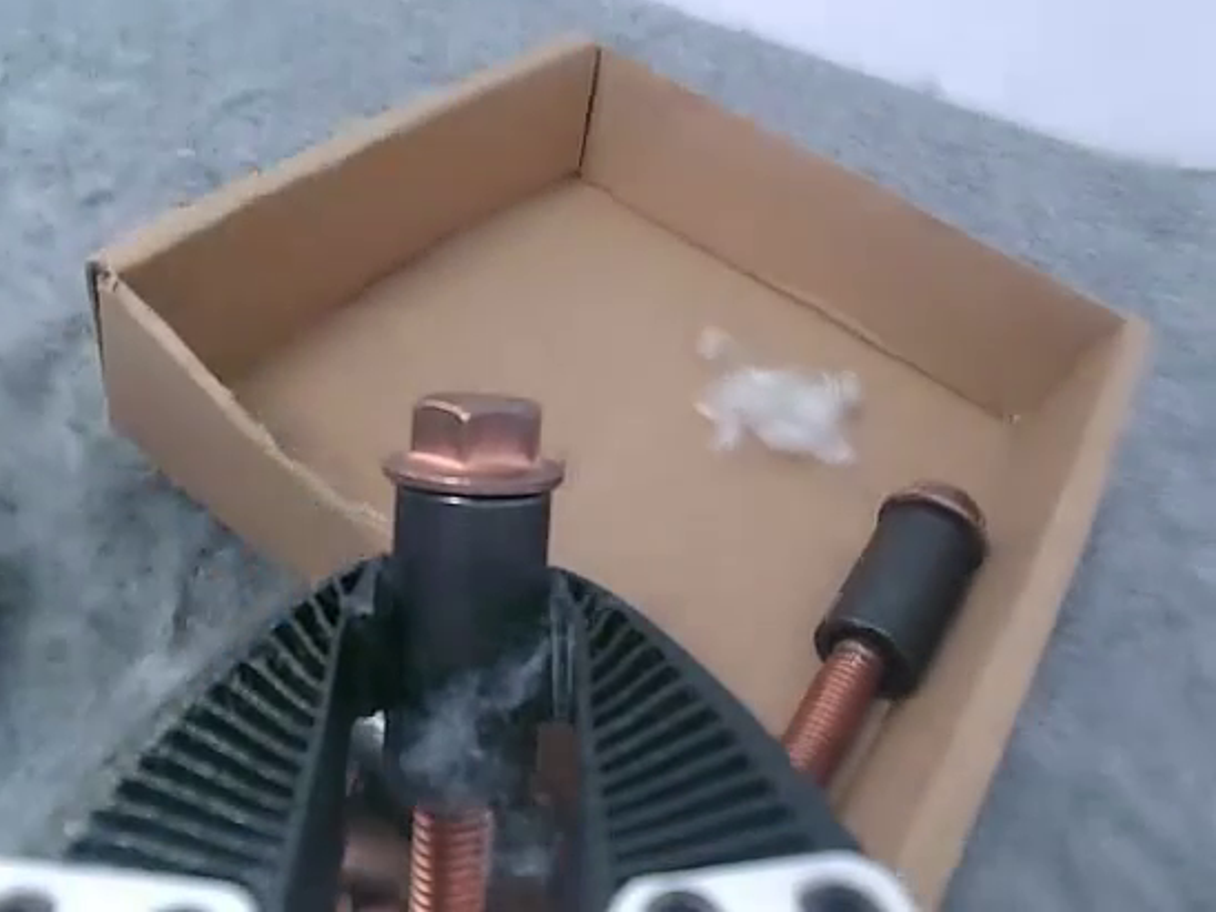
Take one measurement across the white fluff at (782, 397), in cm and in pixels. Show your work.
Actual span: about 3.5 cm
Edge pixels: (705, 388), (855, 406)
Apparent span = sqrt((855 - 705)^2 + (406 - 388)^2) = 151 px
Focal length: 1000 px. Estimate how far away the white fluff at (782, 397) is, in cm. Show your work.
Distance from the camera = focal length * actual span / apparent span = 1000 * 3.5 / 151 = 23.2 cm
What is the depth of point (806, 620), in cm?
19.1
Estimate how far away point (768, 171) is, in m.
0.250
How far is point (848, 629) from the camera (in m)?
0.179
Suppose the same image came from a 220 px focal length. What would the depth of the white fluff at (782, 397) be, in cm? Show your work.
Distance from the camera = focal length * actual span / apparent span = 220 * 3.5 / 151 = 5.1 cm
